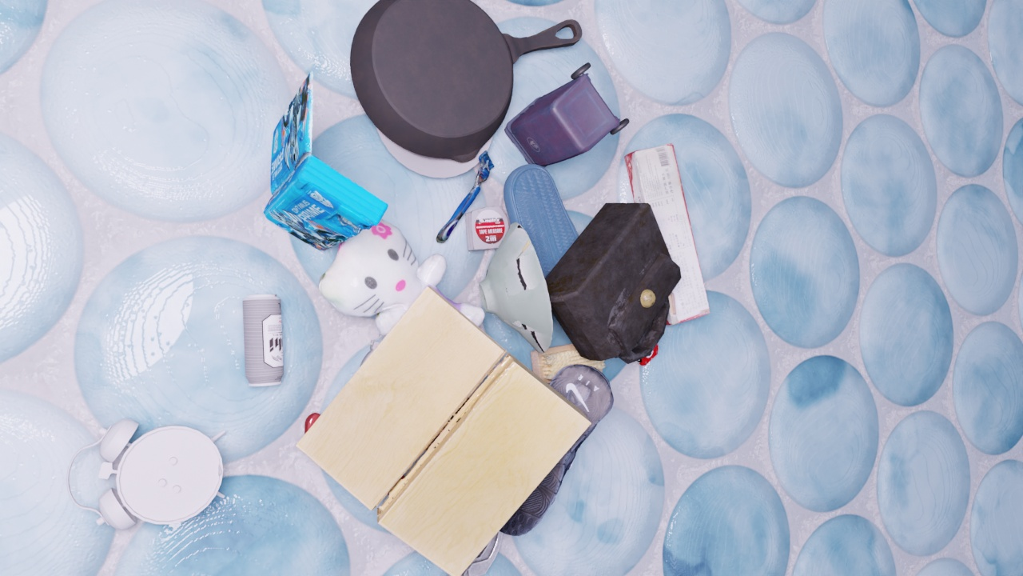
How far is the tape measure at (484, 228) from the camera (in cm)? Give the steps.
Edges: (487, 206), (487, 250)
Physical size across the view ~ 6.1 cm
Size in pixels = 250 - 206 = 44 px
Focal length ~ 730 px
Depth = focal length * physical size / size in pixels = 730 * 6.1 / 44 = 101.2 cm
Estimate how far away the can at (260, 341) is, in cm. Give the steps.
Edges: (261, 294), (265, 386)
Physical size across the view ~ 10.9 cm
Size in pixels = sqrt((265 - 261)**2 + (386 - 294)**2) = 92 px
Depth = focal length * physical size / size in pixels = 730 * 10.9 / 92 = 86.5 cm
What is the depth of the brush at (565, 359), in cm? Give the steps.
Edges: (534, 374), (603, 361)
Physical size across the view ~ 10.1 cm
Size in pixels = sqrt((603 - 534)**2 + (374 - 361)**2) = 70 px
Depth = focal length * physical size / size in pixels = 730 * 10.1 / 70 = 105.3 cm
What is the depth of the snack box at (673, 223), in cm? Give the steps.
Edges: (647, 149), (686, 321)
Physical size across the view ~ 27.5 cm
Size in pixels = sqrt((686 - 647)**2 + (321 - 149)**2) = 176 px
Depth = focal length * physical size / size in pixels = 730 * 27.5 / 176 = 114.1 cm
